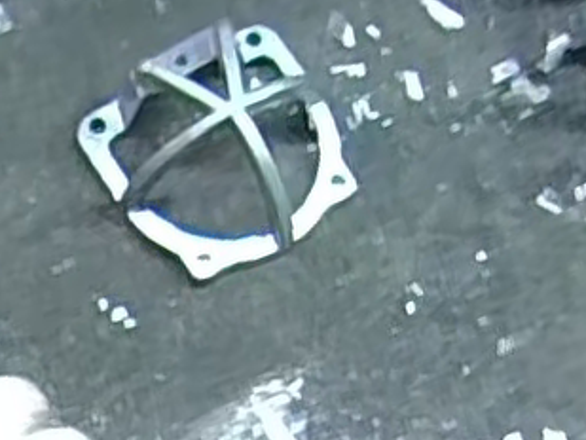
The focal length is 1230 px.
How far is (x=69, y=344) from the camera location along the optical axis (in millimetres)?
415

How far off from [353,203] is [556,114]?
0.082m

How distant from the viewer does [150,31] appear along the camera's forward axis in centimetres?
45.4

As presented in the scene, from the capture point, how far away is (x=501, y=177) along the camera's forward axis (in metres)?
0.449

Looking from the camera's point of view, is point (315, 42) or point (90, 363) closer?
point (90, 363)

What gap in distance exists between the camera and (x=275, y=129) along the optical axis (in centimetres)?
44.5

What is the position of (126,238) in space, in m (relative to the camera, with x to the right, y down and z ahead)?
(-0.058, 0.006, 0.428)

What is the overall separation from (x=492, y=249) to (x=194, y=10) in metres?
0.139

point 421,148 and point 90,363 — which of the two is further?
point 421,148

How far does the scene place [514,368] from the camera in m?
0.427

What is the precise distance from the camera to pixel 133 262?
42.7 centimetres

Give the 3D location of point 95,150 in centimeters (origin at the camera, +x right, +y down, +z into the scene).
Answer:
(-6.9, -2.5, 43.2)

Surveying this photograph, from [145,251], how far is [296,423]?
3.12 inches

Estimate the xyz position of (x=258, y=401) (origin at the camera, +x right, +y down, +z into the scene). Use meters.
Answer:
(-0.011, 0.061, 0.416)

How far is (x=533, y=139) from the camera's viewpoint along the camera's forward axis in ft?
1.502

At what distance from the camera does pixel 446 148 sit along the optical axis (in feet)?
1.490

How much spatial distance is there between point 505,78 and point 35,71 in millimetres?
171

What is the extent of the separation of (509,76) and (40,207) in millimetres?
177

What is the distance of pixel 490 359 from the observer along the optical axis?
1.407 feet
